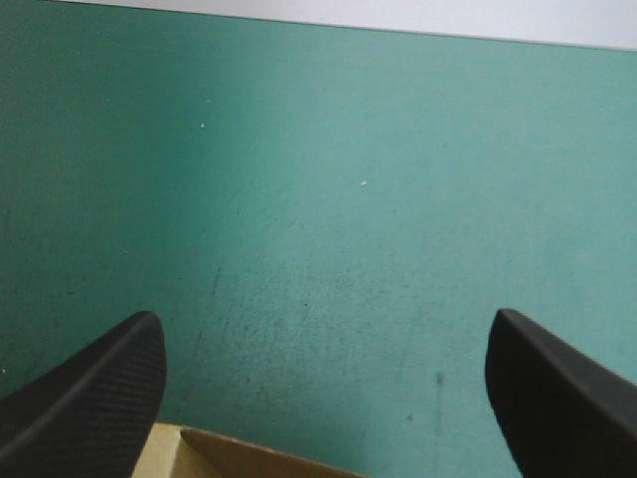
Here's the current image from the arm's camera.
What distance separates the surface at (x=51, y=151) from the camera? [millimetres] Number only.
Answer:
466
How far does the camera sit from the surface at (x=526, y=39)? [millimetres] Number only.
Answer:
515
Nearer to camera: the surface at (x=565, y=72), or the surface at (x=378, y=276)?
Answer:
surface at (x=378, y=276)
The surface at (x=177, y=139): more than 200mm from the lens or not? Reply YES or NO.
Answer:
YES
